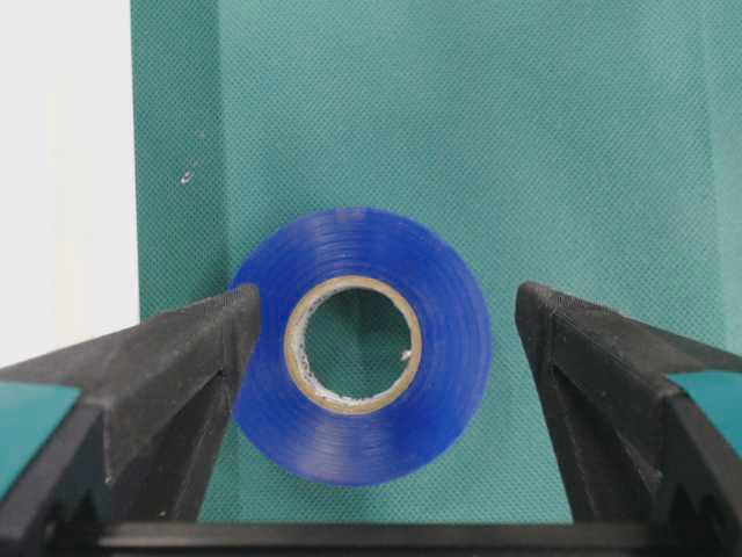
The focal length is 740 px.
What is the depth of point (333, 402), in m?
0.197
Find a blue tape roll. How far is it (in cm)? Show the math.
Location: (326, 446)
Endpoints: (358, 208), (366, 485)
Size in pixels = sqrt((366 - 358)**2 + (485 - 208)**2) = 277 px
True size ~ 7.3 cm
Depth = focal length * true size / size in pixels = 740 * 7.3 / 277 = 19.5 cm
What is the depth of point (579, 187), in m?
0.214
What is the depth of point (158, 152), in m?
0.223
